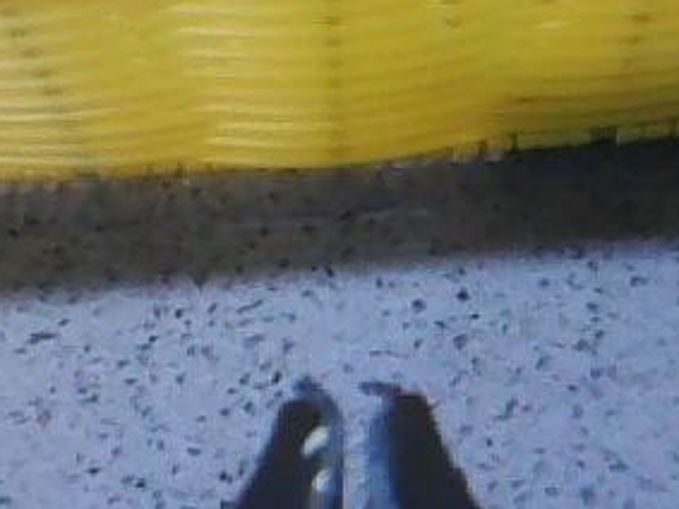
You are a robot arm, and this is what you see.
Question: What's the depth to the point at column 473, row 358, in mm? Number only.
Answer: 177

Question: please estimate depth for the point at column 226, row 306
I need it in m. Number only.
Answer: 0.188

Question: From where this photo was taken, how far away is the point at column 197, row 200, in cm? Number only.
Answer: 20.8

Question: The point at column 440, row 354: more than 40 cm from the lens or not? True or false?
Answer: False

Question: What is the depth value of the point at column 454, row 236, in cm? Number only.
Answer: 19.7

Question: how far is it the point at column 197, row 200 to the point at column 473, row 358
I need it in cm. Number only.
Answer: 6.0

